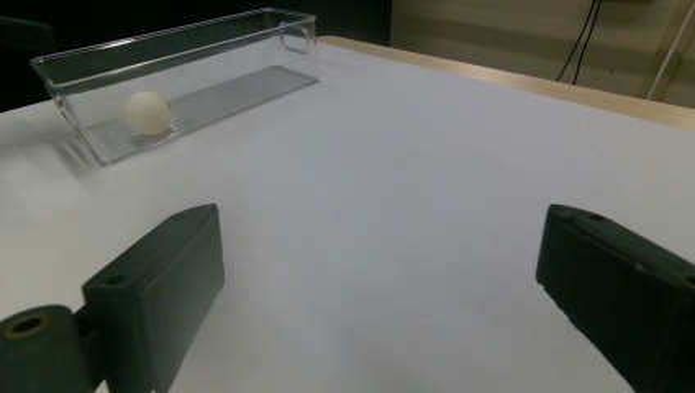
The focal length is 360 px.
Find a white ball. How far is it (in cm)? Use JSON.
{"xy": [148, 112], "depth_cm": 31.2}
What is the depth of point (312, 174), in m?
0.279
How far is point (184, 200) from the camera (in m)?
0.263
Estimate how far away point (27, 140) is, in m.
0.360
